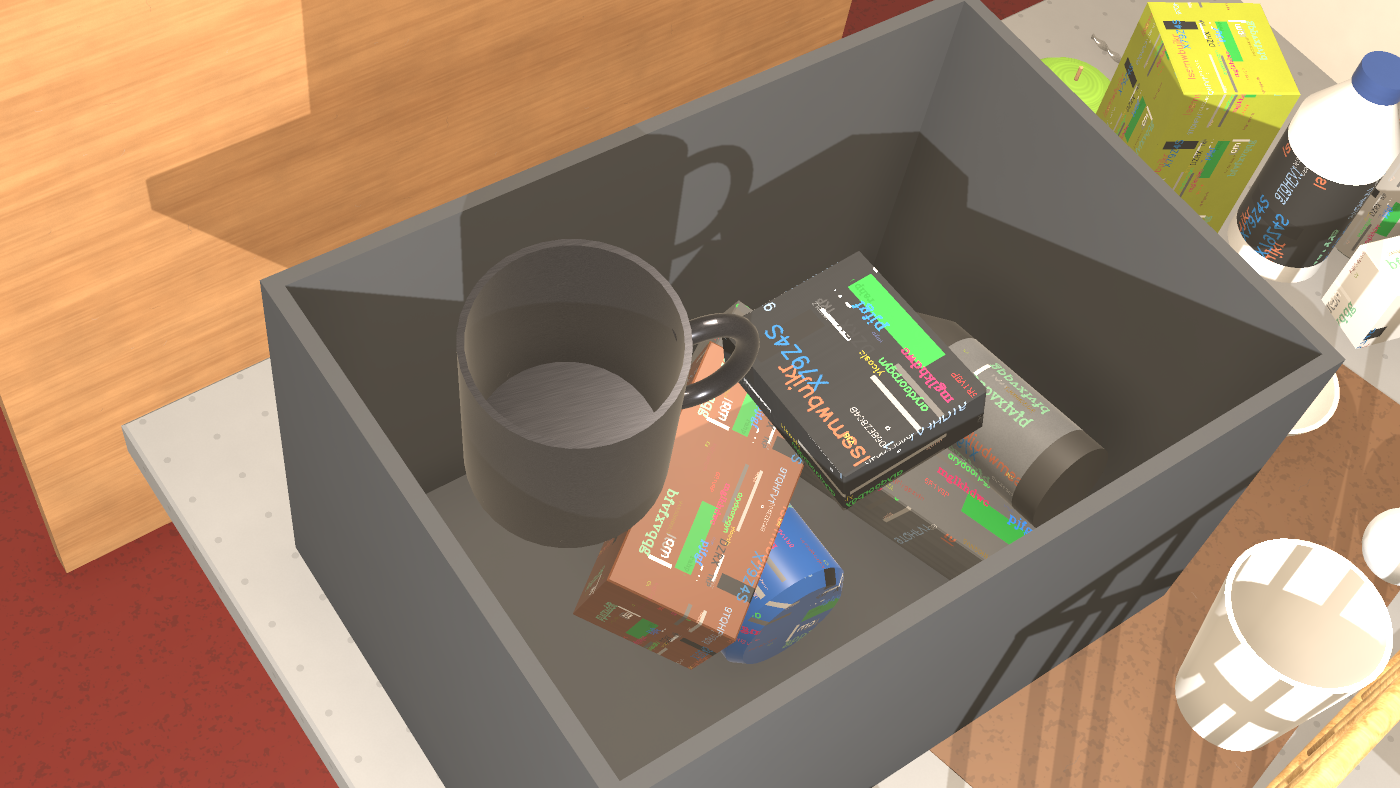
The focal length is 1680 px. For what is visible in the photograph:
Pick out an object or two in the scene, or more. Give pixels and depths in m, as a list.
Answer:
- cup (1291, 632): 0.857 m

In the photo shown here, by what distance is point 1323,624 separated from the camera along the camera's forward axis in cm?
83.9

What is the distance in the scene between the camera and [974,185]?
2.888 feet

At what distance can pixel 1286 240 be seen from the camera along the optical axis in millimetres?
1018

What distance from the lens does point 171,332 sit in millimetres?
1331

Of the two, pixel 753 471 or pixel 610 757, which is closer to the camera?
pixel 753 471

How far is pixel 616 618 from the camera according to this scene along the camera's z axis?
30.06 inches

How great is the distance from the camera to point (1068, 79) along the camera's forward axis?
1.014m

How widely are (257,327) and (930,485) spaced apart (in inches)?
29.03

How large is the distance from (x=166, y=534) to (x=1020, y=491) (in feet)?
3.102

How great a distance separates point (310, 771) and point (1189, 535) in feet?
2.836

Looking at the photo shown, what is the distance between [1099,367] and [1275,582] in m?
0.138

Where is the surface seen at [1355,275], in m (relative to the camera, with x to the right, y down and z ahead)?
(0.394, -0.071, 1.008)

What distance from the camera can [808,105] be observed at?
811 mm

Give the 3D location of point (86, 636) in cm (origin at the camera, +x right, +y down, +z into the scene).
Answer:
(-53.5, 21.1, 146.1)

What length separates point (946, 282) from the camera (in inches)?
36.96

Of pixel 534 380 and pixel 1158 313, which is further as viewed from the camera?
pixel 1158 313
